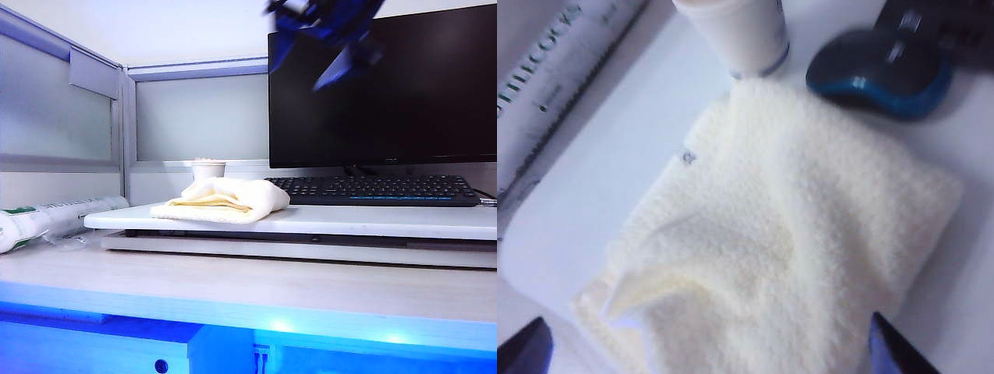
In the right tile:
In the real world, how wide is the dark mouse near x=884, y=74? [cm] 5.7 centimetres
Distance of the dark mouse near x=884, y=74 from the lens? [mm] 267 millimetres
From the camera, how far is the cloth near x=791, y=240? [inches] 8.7 inches
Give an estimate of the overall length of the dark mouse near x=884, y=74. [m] 0.090 metres
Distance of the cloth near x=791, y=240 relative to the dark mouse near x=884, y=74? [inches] 4.9 inches
